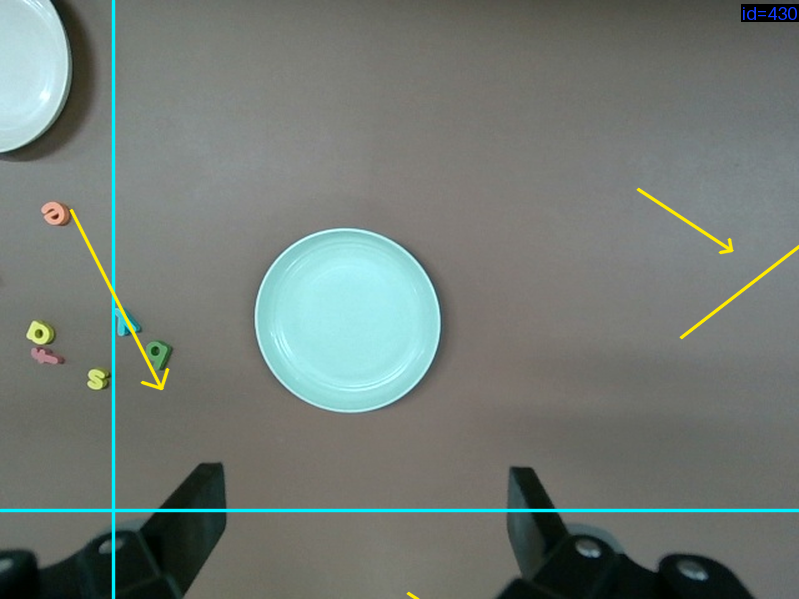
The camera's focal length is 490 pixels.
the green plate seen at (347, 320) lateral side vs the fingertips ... left
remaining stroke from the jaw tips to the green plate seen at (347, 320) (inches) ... 14.7
